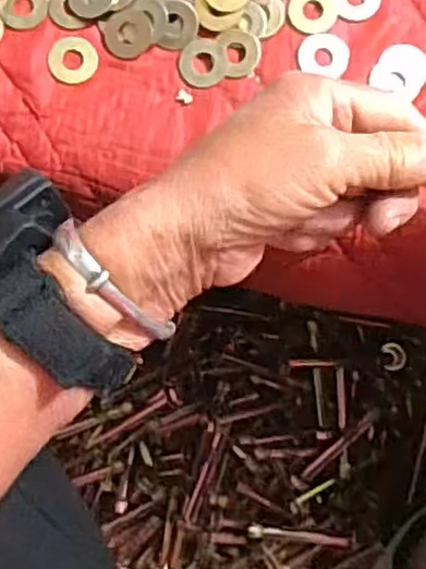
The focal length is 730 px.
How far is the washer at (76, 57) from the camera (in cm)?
36.4
